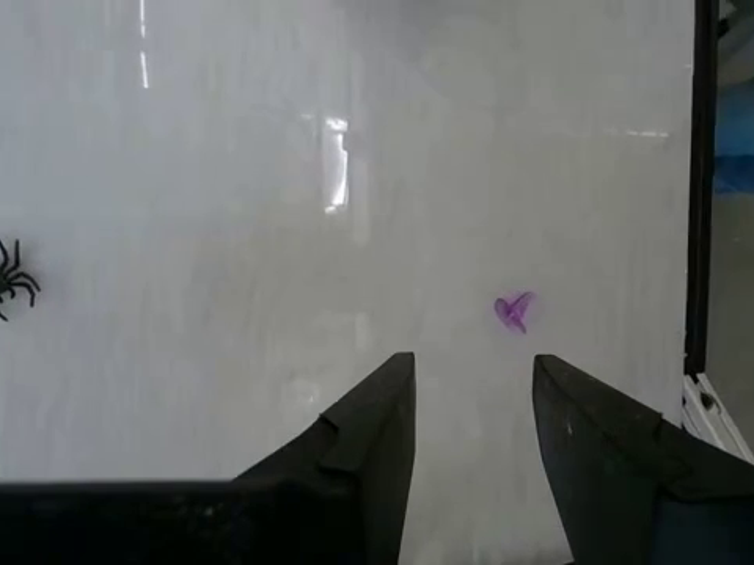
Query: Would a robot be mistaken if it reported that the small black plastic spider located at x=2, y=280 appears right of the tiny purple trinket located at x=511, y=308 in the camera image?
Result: Yes.
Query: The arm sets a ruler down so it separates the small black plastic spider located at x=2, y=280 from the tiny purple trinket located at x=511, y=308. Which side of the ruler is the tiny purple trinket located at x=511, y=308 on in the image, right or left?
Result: Right.
